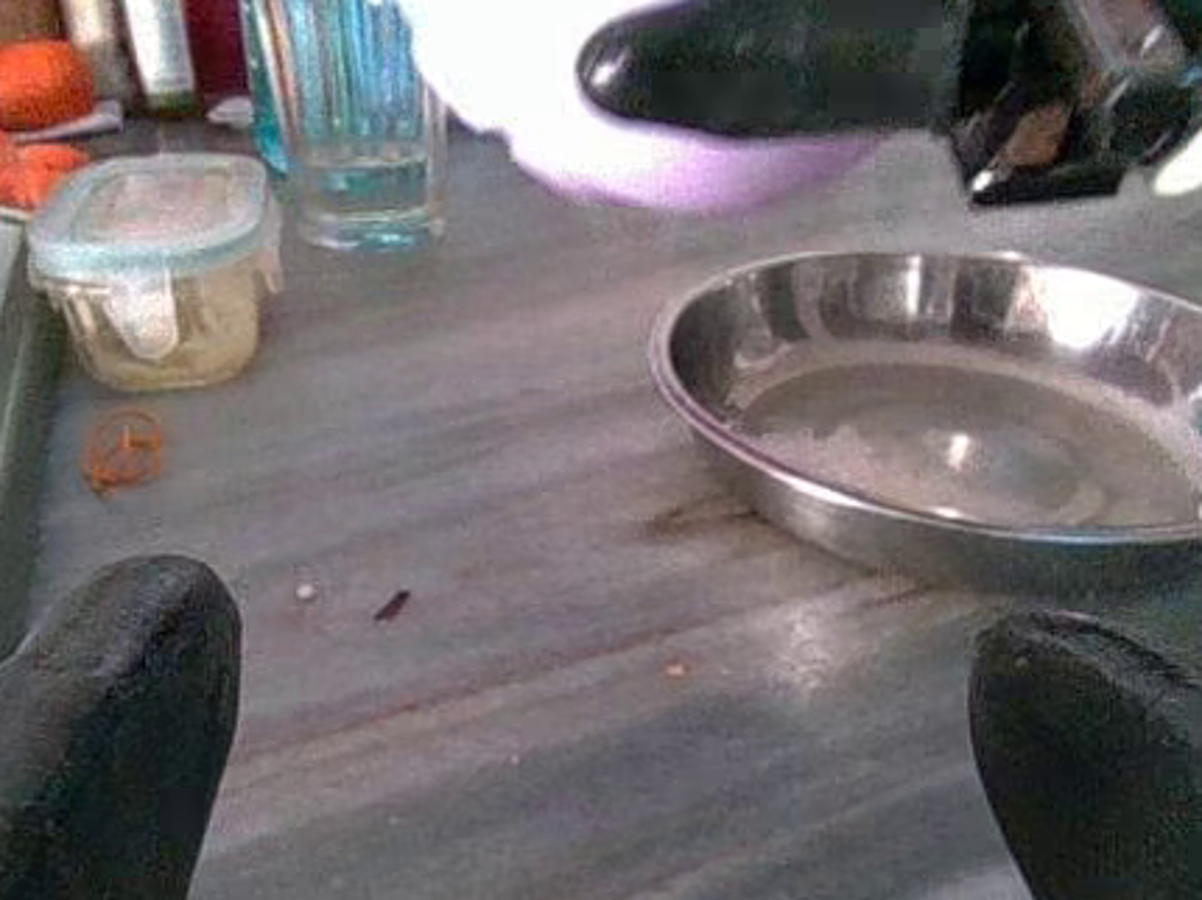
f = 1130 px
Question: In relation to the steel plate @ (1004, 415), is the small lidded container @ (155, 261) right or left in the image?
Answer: left

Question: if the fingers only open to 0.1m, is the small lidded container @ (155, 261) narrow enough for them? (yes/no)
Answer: Yes.

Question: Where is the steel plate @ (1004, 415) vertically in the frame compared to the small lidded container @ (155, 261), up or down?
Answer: down

